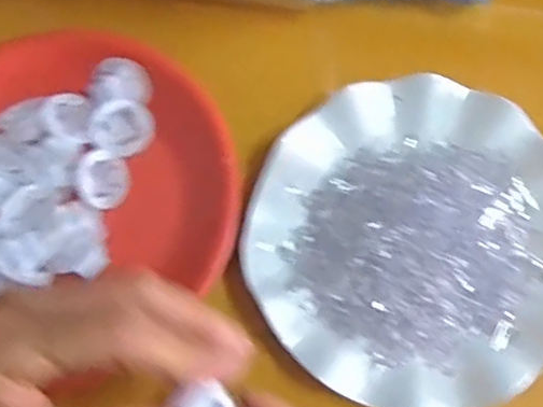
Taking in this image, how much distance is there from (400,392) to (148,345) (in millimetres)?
157

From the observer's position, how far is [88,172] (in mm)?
398

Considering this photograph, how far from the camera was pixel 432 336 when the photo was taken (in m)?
0.36

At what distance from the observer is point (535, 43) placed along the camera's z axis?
0.44 meters

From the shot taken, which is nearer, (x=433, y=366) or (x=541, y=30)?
(x=433, y=366)

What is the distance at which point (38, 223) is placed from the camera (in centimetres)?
38.8

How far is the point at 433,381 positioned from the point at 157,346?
16.7 cm

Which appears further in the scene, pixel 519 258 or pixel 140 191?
pixel 140 191

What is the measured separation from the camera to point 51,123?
15.94 inches

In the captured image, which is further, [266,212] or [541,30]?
[541,30]

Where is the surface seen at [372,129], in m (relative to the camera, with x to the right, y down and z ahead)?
(0.060, -0.044, 0.396)

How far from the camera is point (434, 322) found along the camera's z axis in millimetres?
364

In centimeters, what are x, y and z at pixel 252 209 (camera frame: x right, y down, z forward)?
(-0.9, 0.3, 38.0)

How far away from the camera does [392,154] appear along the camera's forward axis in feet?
1.30

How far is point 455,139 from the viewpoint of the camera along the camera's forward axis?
39.0cm

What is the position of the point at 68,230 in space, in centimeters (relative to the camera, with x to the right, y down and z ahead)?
(-10.6, 1.3, 38.7)

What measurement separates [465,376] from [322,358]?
0.08 metres

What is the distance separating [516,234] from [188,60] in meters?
0.28

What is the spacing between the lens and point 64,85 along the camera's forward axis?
1.380 feet

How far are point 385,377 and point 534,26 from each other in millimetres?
252

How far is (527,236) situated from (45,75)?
11.52 inches
